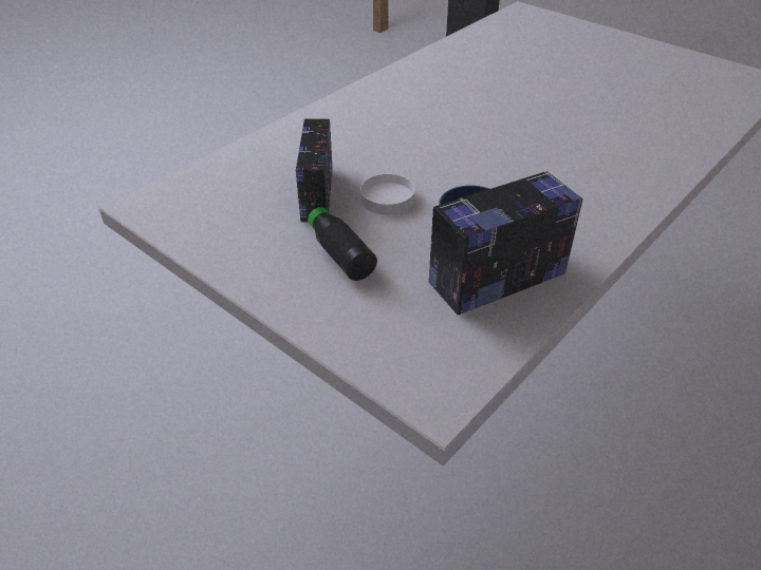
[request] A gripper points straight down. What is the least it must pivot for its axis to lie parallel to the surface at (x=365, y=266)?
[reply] 0°.
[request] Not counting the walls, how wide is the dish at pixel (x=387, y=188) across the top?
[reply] 7.6 centimeters.
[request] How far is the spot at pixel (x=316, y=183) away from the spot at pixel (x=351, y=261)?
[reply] 13.9 centimeters.
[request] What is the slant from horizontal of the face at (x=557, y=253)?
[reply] 90°.
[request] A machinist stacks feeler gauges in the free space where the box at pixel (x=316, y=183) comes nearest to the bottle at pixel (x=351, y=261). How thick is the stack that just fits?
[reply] 0.9 centimeters.
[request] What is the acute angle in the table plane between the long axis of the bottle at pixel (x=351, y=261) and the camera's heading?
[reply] 31°.
